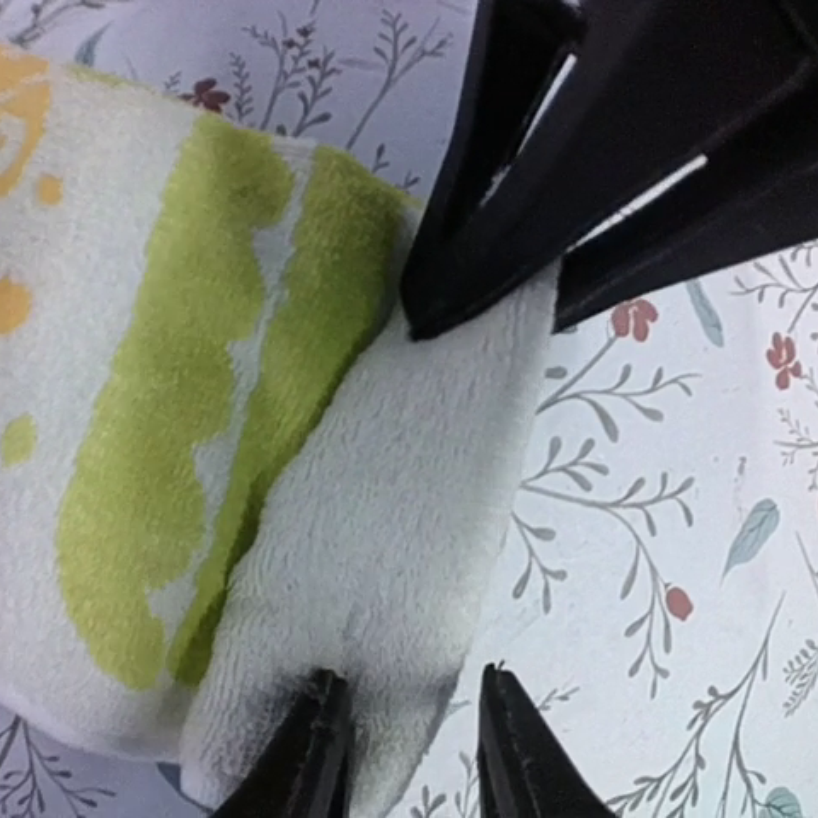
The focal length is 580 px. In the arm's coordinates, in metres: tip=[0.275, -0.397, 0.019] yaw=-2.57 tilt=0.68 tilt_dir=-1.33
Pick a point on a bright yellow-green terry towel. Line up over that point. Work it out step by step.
Bright yellow-green terry towel: pixel (132, 290)
Spot straight below the gripper: (414, 694)
Gap right in the picture ≈ -0.051 m
Gap up in the picture ≈ 0.069 m
Picture right, in the arm's axes = (cos(yaw), sin(yaw)) = (cos(-2.57), sin(-2.57)) = (-0.841, -0.541)
Picture up, in the arm's axes = (-sin(yaw), cos(yaw)) = (0.541, -0.841)
Move = gap right * picture right + gap up * picture up = -0.051 * (-0.841, -0.541) + 0.069 * (0.541, -0.841) = (0.080, -0.030) m
Target = tip + move = (0.275, -0.397) + (0.080, -0.030) = (0.355, -0.427) m
Length of the move = sqrt(0.080^2 + (-0.030)^2) = 0.085 m
Lined up to begin with (within 0.02 m)? 0.085 >= 0.02, so no
